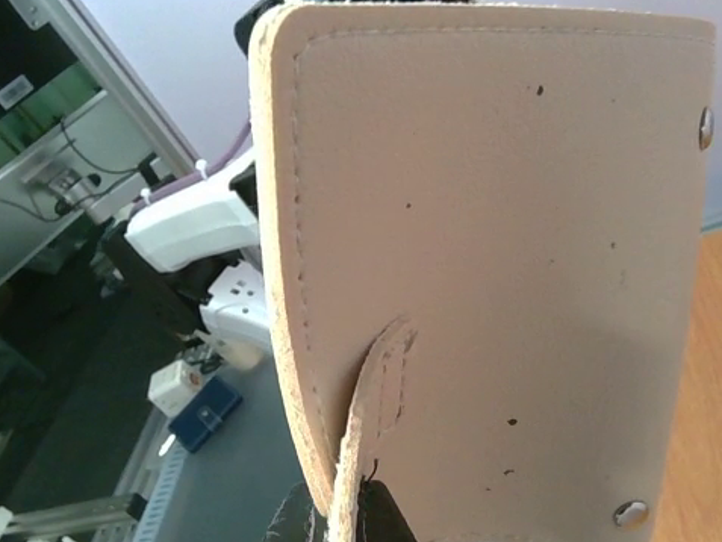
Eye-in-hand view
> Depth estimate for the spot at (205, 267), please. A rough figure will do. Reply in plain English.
From the look of it, the spot at (205, 267) is 54 cm from the camera.
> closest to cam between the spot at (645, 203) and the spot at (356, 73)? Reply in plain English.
When the spot at (645, 203) and the spot at (356, 73) are compared by distance to the camera, the closer is the spot at (356, 73).
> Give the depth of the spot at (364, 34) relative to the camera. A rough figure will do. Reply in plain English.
Looking through the camera, the spot at (364, 34) is about 9 cm away.
